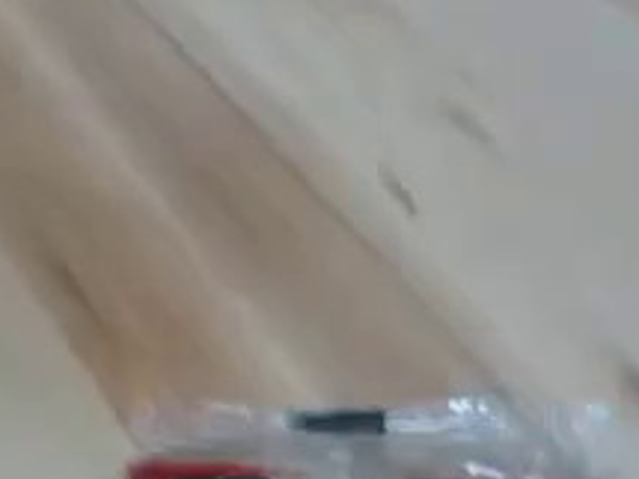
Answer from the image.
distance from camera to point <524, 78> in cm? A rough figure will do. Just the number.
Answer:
26
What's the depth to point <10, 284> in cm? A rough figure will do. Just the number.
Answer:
25
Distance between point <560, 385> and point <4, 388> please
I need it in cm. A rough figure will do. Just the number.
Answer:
13
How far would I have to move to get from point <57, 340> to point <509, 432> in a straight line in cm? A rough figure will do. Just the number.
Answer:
11
